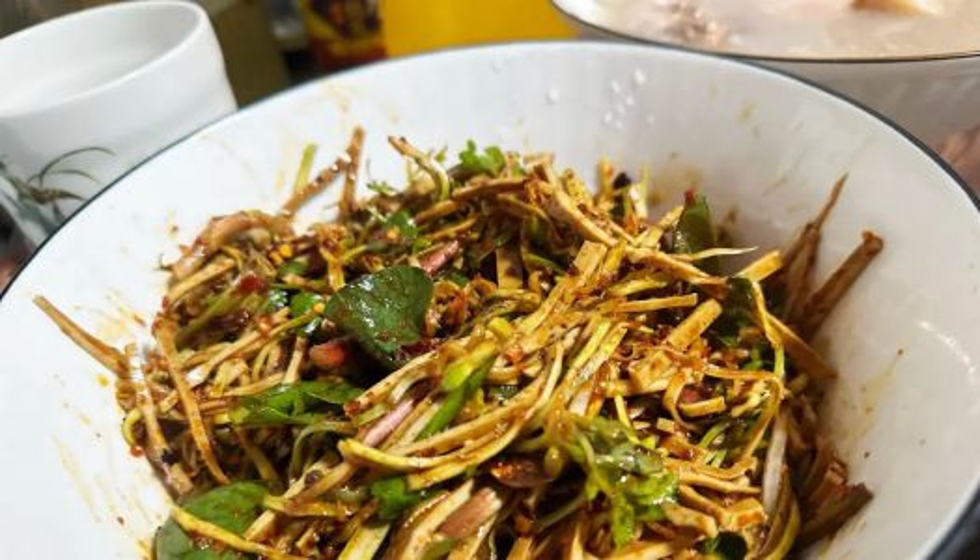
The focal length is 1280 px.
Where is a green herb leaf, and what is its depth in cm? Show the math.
Pixel: (620, 473)
Endpoints: (572, 415), (654, 519)
Span in the image = sqrt((654 - 572)^2 + (519 - 415)^2) = 132 px
Physical span ≈ 2.6 cm
Depth = focal length * physical span / span in the image = 1280 * 2.6 / 132 = 25.2 cm
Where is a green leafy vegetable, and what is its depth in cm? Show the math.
Pixel: (292, 404)
Endpoints: (228, 417), (361, 391)
Span in the image = sqrt((361 - 228)^2 + (417 - 391)^2) = 136 px
Physical span ≈ 2.9 cm
Depth = focal length * physical span / span in the image = 1280 * 2.9 / 136 = 27.3 cm
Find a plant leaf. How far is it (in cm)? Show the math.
Pixel: (383, 310)
Endpoints: (340, 329), (432, 288)
Span in the image = sqrt((432 - 340)^2 + (329 - 288)^2) = 101 px
Physical span ≈ 2.2 cm
Depth = focal length * physical span / span in the image = 1280 * 2.2 / 101 = 27.9 cm
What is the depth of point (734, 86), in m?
0.316
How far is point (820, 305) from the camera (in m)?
0.288
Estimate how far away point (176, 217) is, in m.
0.320
